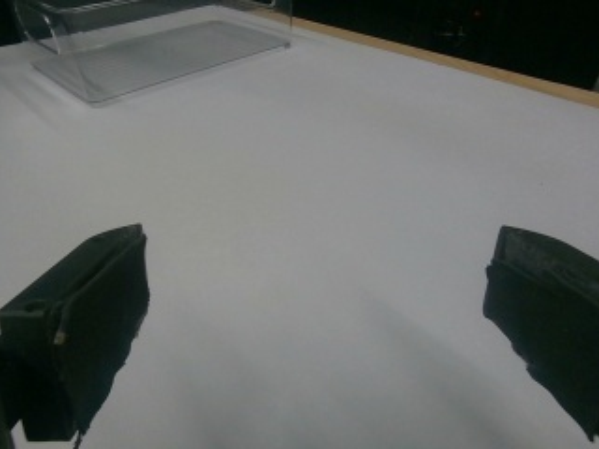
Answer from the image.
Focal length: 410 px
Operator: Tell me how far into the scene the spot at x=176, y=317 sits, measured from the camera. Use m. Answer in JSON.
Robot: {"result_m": 0.182}
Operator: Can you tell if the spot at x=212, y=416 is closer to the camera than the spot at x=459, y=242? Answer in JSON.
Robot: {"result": true}
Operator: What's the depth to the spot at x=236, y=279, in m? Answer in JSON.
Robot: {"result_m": 0.201}
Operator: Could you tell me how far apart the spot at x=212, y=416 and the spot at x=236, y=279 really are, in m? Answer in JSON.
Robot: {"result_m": 0.068}
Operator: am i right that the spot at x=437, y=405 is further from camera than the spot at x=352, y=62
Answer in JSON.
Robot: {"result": false}
